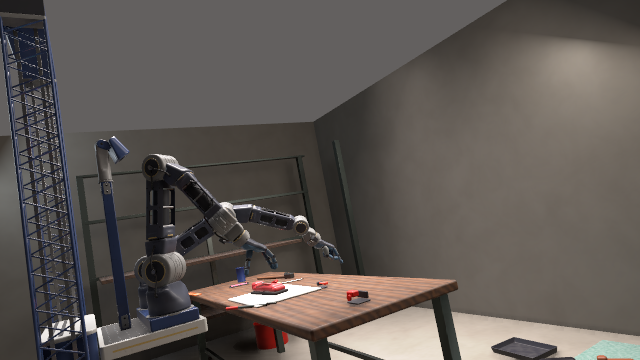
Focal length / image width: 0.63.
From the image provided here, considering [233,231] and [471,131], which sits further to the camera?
[471,131]

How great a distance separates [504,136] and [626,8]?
1.126 m

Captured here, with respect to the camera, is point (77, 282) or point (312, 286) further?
point (312, 286)

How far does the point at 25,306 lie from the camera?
12.749 ft

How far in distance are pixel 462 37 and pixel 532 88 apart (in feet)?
2.651

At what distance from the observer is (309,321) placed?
1.653m

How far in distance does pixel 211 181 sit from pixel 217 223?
374.2cm

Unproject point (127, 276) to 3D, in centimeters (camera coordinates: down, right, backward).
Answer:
(78.2, -156.0, -331.9)

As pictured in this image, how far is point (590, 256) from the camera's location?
283.6 centimetres

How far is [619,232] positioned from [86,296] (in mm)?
4630

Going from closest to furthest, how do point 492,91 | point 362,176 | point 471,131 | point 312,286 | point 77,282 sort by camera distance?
point 77,282 → point 312,286 → point 492,91 → point 471,131 → point 362,176

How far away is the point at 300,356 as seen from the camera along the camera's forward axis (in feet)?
11.501

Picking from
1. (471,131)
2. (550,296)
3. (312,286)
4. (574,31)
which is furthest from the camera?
(471,131)

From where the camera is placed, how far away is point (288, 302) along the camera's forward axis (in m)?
2.148

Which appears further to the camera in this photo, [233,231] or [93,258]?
[93,258]

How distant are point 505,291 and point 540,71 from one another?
179.1cm

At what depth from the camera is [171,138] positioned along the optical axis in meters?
4.827

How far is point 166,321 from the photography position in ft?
4.483

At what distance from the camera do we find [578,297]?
293.7cm

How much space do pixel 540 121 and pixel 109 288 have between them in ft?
14.101

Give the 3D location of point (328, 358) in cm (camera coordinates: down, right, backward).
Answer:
(69.4, 3.3, -159.1)

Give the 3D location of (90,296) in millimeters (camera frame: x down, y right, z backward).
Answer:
(1182, -2329, -4155)

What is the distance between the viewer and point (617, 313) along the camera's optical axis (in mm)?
2731
